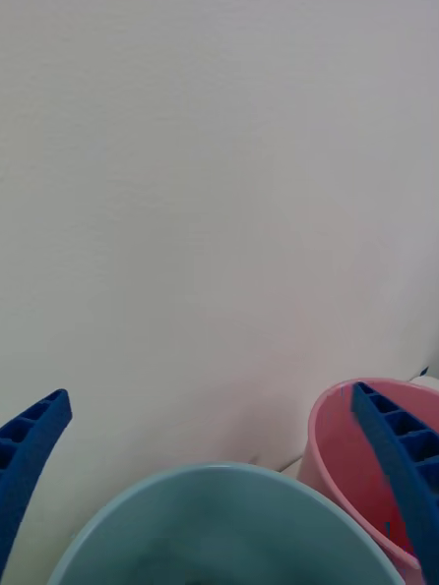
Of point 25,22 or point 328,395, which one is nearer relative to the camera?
point 25,22

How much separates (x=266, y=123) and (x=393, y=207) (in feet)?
0.692

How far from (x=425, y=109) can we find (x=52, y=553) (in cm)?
50.6

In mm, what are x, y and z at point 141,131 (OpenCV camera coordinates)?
(-43, -88, 208)

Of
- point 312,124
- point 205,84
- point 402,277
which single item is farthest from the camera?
point 402,277

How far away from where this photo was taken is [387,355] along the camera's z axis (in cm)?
56.1

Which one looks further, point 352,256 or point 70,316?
point 352,256

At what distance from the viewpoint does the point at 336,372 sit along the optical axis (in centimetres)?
47.9

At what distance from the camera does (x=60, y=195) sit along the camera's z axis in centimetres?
19.6

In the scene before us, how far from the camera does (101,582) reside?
0.203m

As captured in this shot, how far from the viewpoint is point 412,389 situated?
1.112 feet

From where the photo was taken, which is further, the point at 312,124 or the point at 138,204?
the point at 312,124

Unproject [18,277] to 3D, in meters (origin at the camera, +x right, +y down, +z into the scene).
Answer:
(-0.105, -0.008, 0.199)

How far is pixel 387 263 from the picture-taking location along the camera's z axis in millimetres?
447

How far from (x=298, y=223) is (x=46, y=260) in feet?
0.656

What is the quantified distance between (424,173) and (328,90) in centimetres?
19.5

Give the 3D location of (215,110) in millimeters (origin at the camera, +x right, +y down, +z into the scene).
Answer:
(-3, -109, 230)

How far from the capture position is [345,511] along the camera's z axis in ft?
0.752

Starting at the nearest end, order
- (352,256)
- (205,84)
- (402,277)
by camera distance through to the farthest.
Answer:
1. (205,84)
2. (352,256)
3. (402,277)

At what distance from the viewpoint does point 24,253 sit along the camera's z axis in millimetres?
196

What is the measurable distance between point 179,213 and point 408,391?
253 millimetres

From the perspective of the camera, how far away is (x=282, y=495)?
237 millimetres

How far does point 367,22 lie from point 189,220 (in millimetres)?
198
